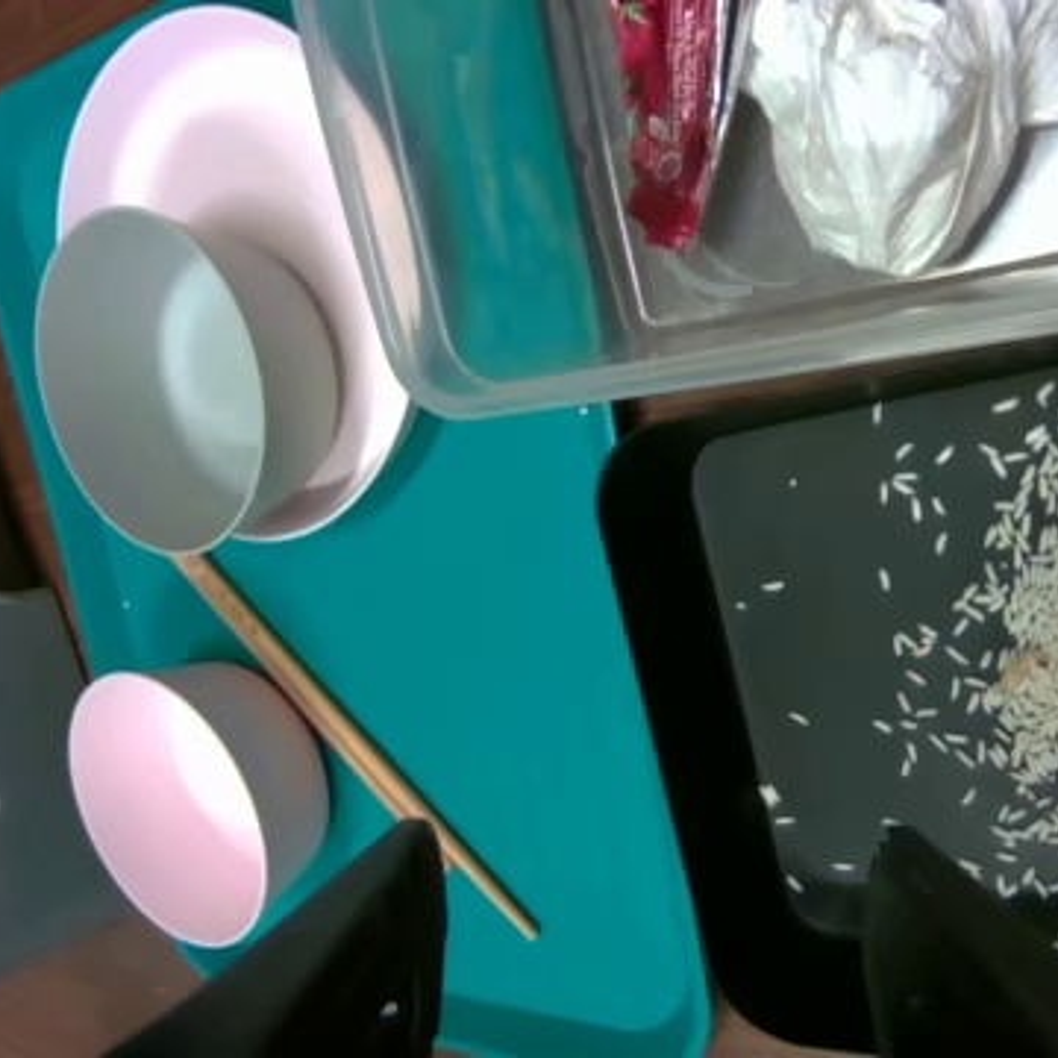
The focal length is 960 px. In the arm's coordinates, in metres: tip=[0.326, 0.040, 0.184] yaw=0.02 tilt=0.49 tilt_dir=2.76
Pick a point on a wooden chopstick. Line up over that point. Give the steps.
Wooden chopstick: at (289, 674)
Spot straight below the gripper: (958, 502)
Offset right in the image ≈ -0.258 m
Offset up in the image ≈ -0.099 m
Image right, in the arm's axes = (cos(yaw), sin(yaw)) = (cos(0.02), sin(0.02)) = (1.000, 0.020)
Image up, in the arm's axes = (-sin(yaw), cos(yaw)) = (-0.020, 1.000)
Move = offset right × image right + offset up × image up = -0.258 × (1.000, 0.020) + (-0.099) × (-0.020, 1.000) = (-0.256, -0.104) m
Goal = tip + move = (0.326, 0.040) + (-0.256, -0.104) = (0.070, -0.064) m
Distance to move = √((-0.256)² + (-0.104)²) = 0.276 m
Lined up before moving (within 0.02 m)? 0.276 ≥ 0.02, so no
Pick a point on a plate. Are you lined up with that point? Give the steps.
Plate: at (198, 136)
Spot straight below the gripper: (958, 502)
Offset right in the image ≈ -0.283 m
Offset up in the image ≈ 0.112 m
Image right, in the arm's axes = (cos(yaw), sin(yaw)) = (cos(0.02), sin(0.02)) = (1.000, 0.020)
Image up, in the arm's axes = (-sin(yaw), cos(yaw)) = (-0.020, 1.000)
Move = offset right × image right + offset up × image up = -0.283 × (1.000, 0.020) + 0.112 × (-0.020, 1.000) = (-0.285, 0.106) m
Goal = tip + move = (0.326, 0.040) + (-0.285, 0.106) = (0.041, 0.146) m
Distance to move = √((-0.285)² + 0.106²) = 0.304 m
Lined up (within 0.02 m)? 0.304 ≥ 0.02, so no
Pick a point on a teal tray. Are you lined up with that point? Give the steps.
Teal tray: at (439, 603)
Spot straight below the gripper: (958, 502)
Offset right in the image ≈ -0.183 m
Offset up in the image ≈ -0.058 m
Image right, in the arm's axes = (cos(yaw), sin(yaw)) = (cos(0.02), sin(0.02)) = (1.000, 0.020)
Image up, in the arm's axes = (-sin(yaw), cos(yaw)) = (-0.020, 1.000)
Move = offset right × image right + offset up × image up = -0.183 × (1.000, 0.020) + (-0.058) × (-0.020, 1.000) = (-0.182, -0.062) m
Goal = tip + move = (0.326, 0.040) + (-0.182, -0.062) = (0.144, -0.022) m
Distance to move = √((-0.182)² + (-0.062)²) = 0.192 m
Lined up (within 0.02 m)? 0.192 ≥ 0.02, so no
